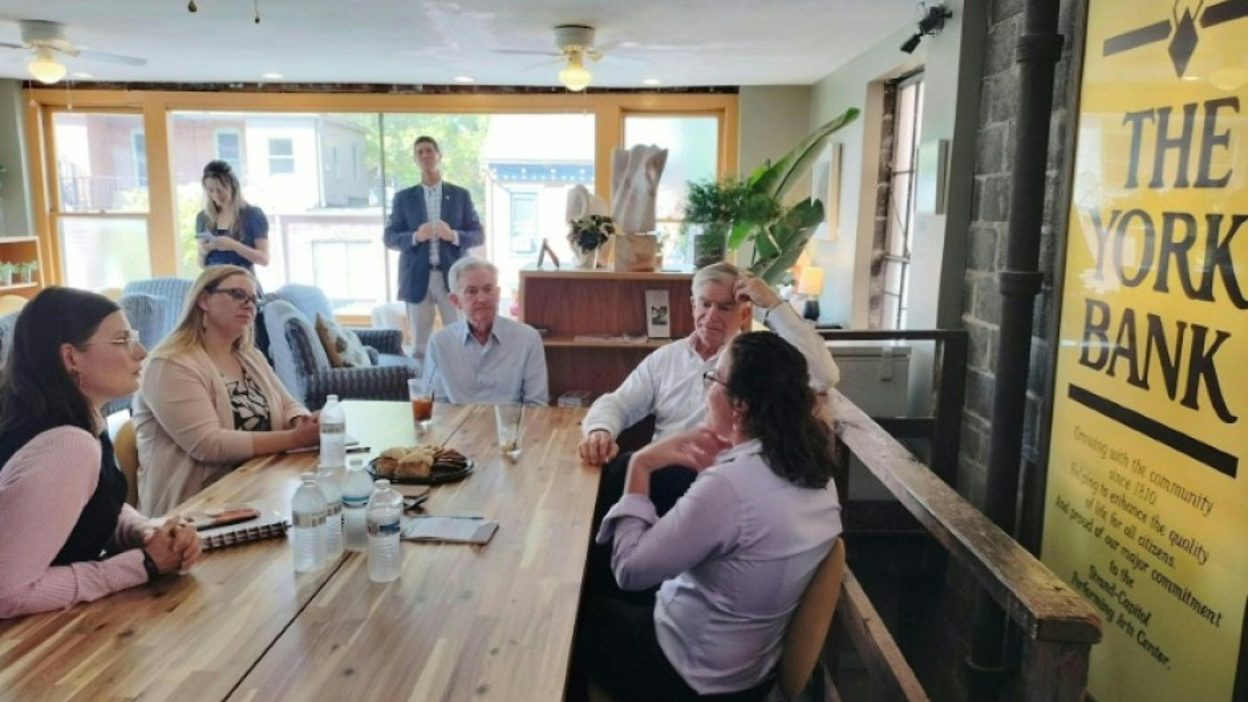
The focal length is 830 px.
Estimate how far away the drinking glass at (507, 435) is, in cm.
236.7
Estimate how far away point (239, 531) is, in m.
1.726
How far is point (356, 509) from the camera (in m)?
1.704
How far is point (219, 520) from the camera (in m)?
1.801
